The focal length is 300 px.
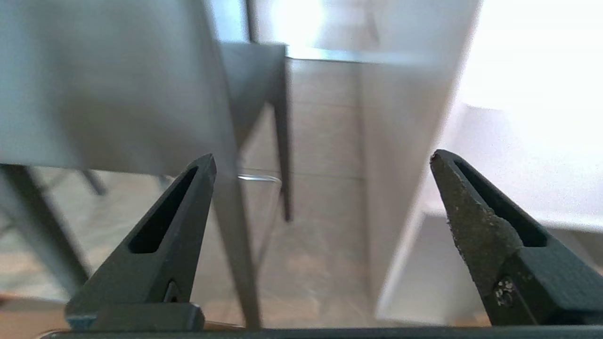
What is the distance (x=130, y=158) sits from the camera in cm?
35.5

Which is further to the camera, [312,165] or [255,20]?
[255,20]

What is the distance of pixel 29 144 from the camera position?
1.156 feet

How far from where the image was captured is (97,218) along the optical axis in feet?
3.078

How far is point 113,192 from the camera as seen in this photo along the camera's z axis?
3.354 feet

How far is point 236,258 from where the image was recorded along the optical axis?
0.459 metres

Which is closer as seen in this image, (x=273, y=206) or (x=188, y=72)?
(x=188, y=72)

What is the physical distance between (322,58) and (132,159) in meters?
1.807

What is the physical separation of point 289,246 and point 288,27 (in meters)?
1.574

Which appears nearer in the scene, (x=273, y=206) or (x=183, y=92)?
(x=183, y=92)

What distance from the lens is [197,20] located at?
0.832ft

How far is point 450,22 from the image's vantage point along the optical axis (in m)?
0.305

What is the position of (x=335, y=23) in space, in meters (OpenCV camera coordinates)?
(0.231, -0.926, 1.873)

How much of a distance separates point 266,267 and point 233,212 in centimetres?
46.6

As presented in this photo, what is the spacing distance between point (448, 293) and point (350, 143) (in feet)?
2.382

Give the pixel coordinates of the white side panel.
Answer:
(400, 165)

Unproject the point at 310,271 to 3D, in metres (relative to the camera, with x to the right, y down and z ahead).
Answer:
(0.034, 0.267, 0.818)

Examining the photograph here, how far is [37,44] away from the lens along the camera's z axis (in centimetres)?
27.3
